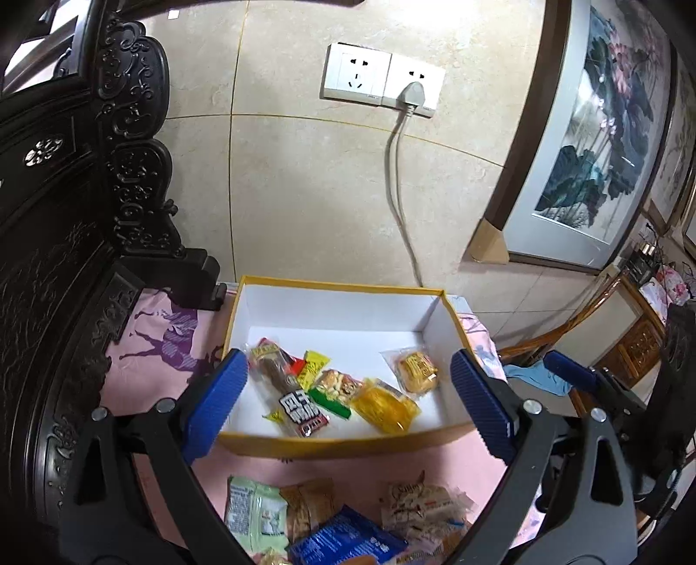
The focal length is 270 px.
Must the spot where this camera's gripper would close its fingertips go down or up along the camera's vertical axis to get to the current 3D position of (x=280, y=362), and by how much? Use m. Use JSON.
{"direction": "down", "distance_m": 0.086}

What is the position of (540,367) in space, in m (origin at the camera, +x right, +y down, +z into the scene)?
(0.719, 0.337, 0.765)

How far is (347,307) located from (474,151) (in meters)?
0.347

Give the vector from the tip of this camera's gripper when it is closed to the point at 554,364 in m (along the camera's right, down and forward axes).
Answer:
(0.177, 0.040, 0.038)

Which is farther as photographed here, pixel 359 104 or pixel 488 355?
pixel 488 355

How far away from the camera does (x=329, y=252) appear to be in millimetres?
502

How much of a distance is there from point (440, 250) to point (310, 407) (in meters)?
0.393

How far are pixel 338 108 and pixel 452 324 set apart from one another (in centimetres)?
36.9

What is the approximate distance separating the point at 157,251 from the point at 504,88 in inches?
25.20

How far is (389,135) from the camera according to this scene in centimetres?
36.6

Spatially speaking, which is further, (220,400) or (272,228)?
(272,228)

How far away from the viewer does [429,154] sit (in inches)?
15.42

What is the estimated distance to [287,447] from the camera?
0.229 meters

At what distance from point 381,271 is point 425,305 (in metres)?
0.139

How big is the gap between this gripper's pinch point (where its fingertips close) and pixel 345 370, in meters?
0.303

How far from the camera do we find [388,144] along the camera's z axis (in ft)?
1.234

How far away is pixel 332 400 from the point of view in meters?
0.353

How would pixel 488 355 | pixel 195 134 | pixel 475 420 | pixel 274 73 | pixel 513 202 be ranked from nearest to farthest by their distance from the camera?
pixel 475 420, pixel 274 73, pixel 195 134, pixel 513 202, pixel 488 355

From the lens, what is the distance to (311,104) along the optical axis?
323mm

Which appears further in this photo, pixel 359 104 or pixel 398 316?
pixel 398 316

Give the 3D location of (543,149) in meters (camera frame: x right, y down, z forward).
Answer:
(0.353, -0.231, 0.346)

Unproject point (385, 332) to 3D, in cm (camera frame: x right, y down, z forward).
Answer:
(7.0, 10.3, 48.2)

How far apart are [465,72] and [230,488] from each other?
0.670 m

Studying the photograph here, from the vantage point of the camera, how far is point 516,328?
80.7cm

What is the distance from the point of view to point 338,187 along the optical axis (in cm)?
41.8

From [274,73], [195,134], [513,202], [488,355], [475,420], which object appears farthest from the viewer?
[488,355]

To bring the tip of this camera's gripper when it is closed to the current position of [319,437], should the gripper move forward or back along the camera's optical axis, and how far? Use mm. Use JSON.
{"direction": "forward", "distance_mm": 187}
